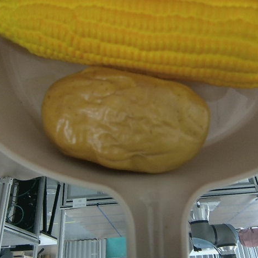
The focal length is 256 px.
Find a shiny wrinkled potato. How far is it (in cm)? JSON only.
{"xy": [123, 118], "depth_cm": 11.1}
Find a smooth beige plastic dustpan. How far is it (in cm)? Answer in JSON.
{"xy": [157, 220], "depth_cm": 9.9}
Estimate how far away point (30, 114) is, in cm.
15.3
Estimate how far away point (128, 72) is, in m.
0.129
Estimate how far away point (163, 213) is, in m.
0.099
